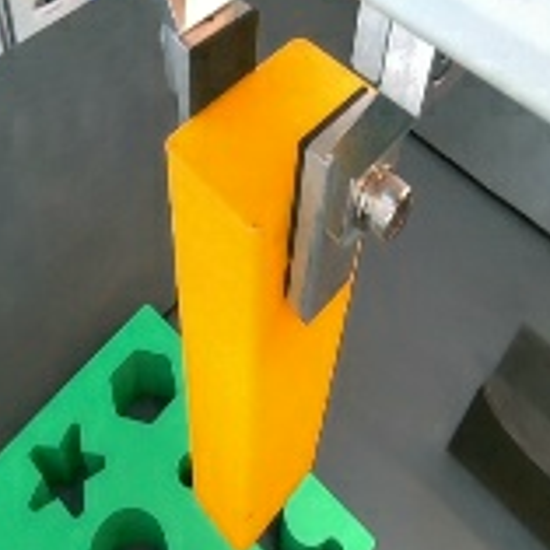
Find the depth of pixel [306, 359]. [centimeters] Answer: 18.3 centimeters
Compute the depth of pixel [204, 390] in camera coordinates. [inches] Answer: 7.3 inches
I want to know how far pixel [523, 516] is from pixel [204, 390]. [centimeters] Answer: 35.0 centimeters
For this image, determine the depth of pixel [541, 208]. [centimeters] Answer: 60.2 centimeters
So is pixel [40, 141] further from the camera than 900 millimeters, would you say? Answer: no
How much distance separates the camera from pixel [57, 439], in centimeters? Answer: 38.4 centimeters
